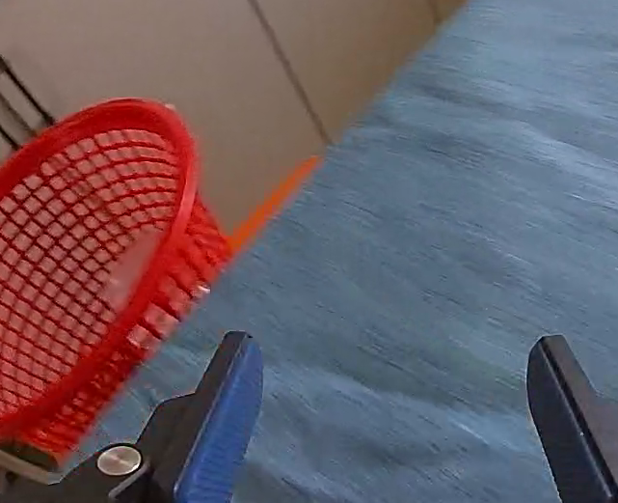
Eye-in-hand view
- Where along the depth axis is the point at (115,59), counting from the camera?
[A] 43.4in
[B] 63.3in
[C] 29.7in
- C
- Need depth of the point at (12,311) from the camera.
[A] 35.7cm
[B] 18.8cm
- A
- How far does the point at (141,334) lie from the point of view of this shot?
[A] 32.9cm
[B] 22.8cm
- B
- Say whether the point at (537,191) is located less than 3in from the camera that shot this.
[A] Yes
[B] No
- B
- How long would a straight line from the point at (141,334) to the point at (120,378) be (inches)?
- 0.9in
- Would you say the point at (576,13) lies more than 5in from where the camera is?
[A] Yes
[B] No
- A
